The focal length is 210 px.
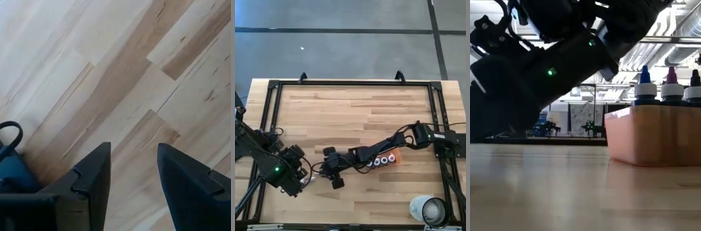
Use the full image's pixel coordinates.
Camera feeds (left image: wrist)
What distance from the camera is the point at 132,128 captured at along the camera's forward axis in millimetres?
235

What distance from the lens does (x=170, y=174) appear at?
8.7cm

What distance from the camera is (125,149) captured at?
0.772ft

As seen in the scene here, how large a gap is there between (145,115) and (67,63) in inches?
4.85

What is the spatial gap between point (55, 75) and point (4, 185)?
0.153 meters

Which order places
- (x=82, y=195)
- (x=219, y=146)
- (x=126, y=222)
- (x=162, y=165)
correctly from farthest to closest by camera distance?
1. (x=126, y=222)
2. (x=219, y=146)
3. (x=162, y=165)
4. (x=82, y=195)

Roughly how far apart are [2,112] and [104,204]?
0.873ft

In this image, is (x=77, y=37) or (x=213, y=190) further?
(x=77, y=37)

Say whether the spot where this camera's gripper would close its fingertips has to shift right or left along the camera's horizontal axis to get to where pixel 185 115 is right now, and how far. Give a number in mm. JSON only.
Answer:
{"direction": "right", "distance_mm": 61}

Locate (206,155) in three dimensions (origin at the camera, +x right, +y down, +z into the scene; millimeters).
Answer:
(91, 40, 207)

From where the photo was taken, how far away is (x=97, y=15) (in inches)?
10.31

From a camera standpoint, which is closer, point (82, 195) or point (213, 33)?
point (82, 195)

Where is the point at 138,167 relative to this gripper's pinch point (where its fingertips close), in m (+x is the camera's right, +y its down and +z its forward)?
(0.014, 0.037, 0.120)

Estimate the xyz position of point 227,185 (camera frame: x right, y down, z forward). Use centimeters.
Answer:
(3.4, 2.2, 6.3)

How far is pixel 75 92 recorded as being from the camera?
0.861ft

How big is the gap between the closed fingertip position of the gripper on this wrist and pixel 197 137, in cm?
12.5

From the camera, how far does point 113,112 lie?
0.800ft

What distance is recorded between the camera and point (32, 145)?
27.7 cm

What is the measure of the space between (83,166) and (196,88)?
0.176 meters

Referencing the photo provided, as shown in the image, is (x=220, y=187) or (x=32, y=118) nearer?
(x=220, y=187)

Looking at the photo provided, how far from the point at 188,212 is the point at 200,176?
0.013m

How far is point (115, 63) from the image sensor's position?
24.8 cm

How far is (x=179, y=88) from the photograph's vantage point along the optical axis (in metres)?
0.221

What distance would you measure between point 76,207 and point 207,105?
196mm

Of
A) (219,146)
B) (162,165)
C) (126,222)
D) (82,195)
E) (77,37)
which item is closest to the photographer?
(82,195)

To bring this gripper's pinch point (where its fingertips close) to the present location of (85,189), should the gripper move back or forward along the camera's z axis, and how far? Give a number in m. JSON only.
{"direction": "back", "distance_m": 0.049}

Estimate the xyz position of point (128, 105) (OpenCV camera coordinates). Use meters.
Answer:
(0.014, -0.011, 0.239)
